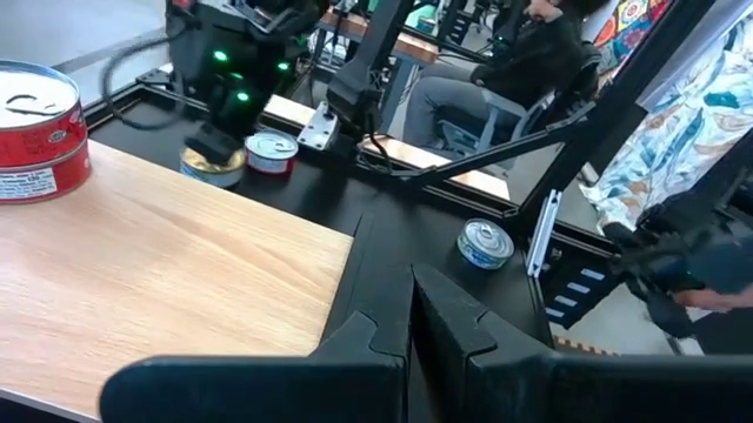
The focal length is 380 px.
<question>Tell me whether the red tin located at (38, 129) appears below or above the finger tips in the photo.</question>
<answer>above</answer>
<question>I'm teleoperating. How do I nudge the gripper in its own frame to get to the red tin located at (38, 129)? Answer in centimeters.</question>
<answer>left: 23.3, up: 2.4 and forward: 15.3</answer>
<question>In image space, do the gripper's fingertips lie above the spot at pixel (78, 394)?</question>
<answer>yes</answer>
